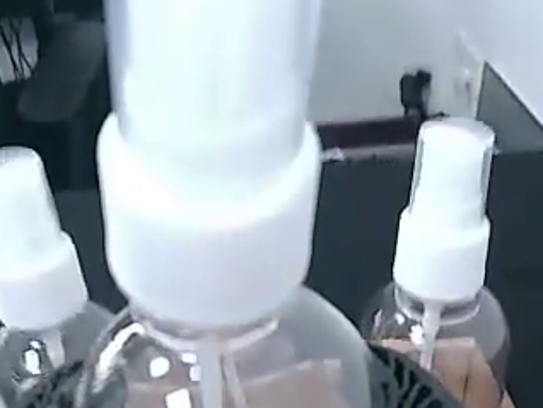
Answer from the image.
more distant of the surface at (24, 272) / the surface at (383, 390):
The surface at (24, 272)
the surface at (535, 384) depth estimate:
29.5 centimeters
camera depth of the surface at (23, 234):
18.4 centimeters
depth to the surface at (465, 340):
21.3 centimeters
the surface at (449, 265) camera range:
20.2 centimeters
